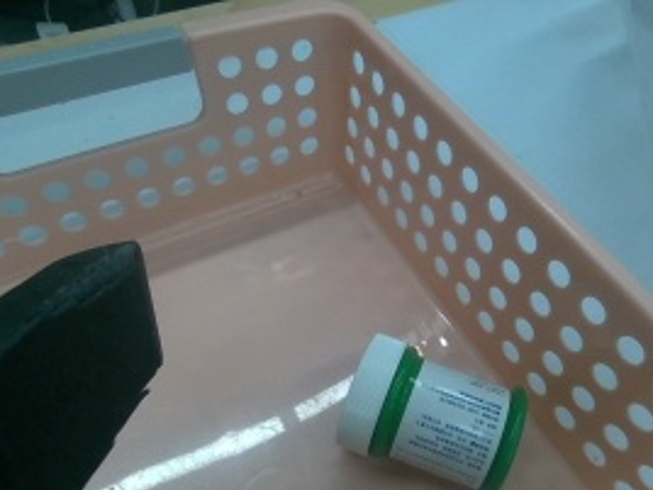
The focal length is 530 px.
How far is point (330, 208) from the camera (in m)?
0.25
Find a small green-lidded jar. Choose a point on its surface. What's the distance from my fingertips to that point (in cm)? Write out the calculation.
Where the fingertips would meet: pixel (416, 270), depth ≈ 10.8 cm
Small green-lidded jar: pixel (430, 418), depth ≈ 16.3 cm
Forward = object depth − fingertip depth = 16.3 − 10.8 = 5.5 cm
Right of the fingertips ≈ 0.7 cm
Down from the fingertips ≈ 4.3 cm
Straight-line distance = √(forward² + right² + down²) = √(5.5² + 0.7² + 4.3²) = 7.0 cm
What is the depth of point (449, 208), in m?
0.20
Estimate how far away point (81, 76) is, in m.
0.18
